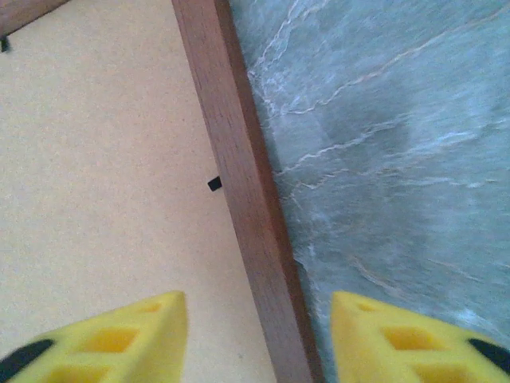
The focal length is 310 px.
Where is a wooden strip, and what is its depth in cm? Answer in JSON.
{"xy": [205, 24], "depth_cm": 10.4}
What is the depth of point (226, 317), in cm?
14.3
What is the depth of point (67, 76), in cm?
14.2
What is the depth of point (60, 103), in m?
0.146
